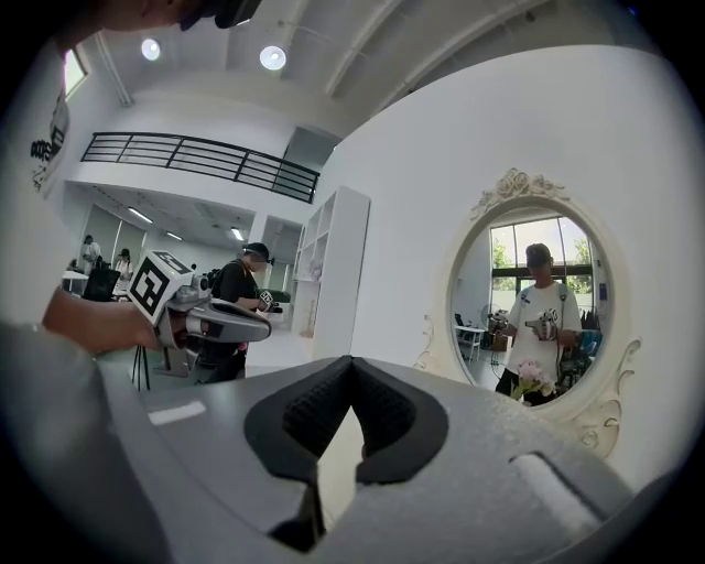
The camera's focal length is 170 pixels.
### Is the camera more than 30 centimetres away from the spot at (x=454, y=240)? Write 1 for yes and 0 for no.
1

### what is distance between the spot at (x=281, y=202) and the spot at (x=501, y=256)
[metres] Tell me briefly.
The 3D distance between the spot at (x=281, y=202) and the spot at (x=501, y=256) comes to 3.25 metres.

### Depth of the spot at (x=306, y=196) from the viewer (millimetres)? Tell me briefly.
The estimated depth of the spot at (x=306, y=196) from the camera is 3102 millimetres.

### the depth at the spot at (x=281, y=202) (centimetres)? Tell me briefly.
The distance between the lens and the spot at (x=281, y=202) is 278 centimetres.

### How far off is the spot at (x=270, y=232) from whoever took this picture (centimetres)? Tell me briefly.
The spot at (x=270, y=232) has a depth from the camera of 363 centimetres.

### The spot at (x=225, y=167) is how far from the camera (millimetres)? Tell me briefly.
In this image, the depth of the spot at (x=225, y=167) is roughly 2318 millimetres.

